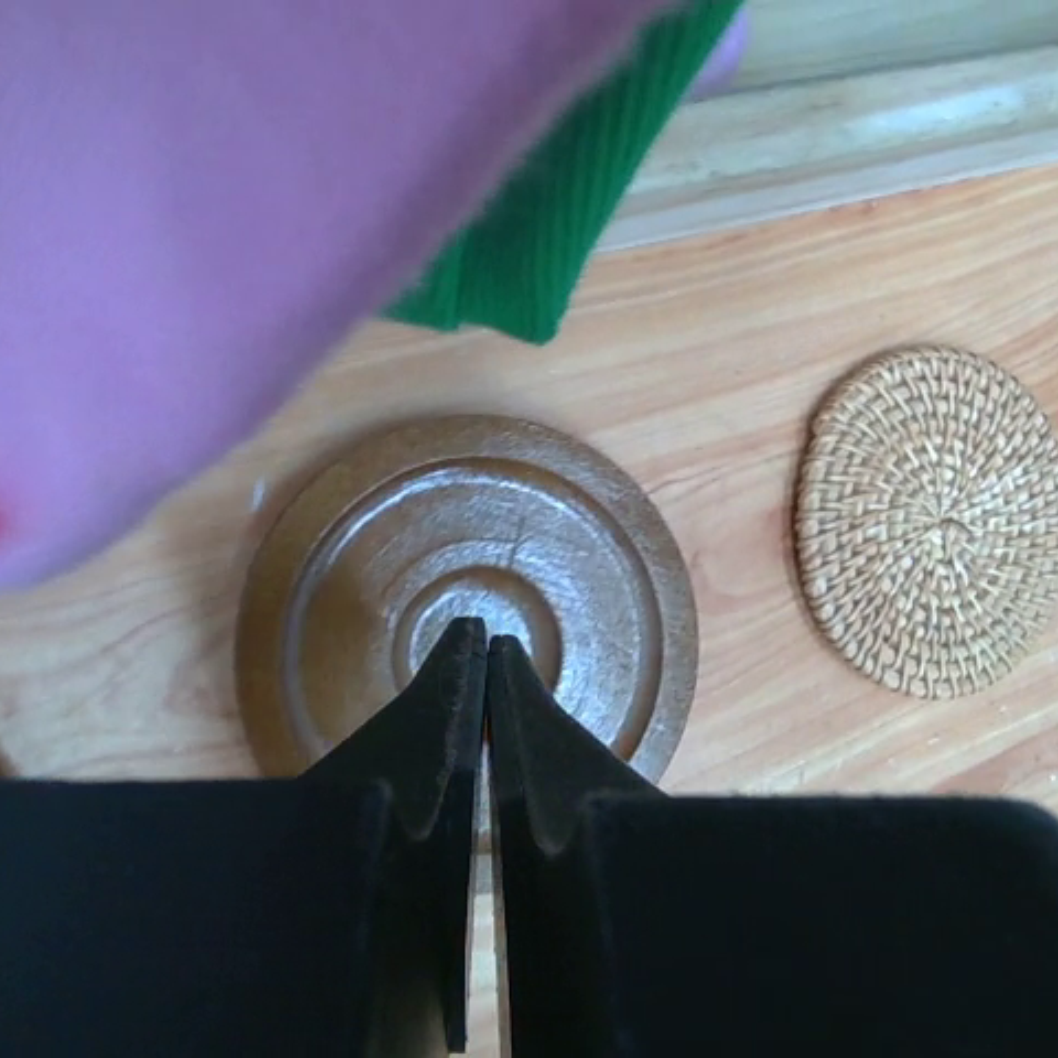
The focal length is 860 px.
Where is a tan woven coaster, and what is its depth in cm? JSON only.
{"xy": [931, 486], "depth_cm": 24.0}
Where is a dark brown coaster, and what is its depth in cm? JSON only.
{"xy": [481, 516], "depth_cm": 20.0}
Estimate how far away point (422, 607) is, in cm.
19.5
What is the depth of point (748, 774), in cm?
23.1
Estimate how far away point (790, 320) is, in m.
0.231
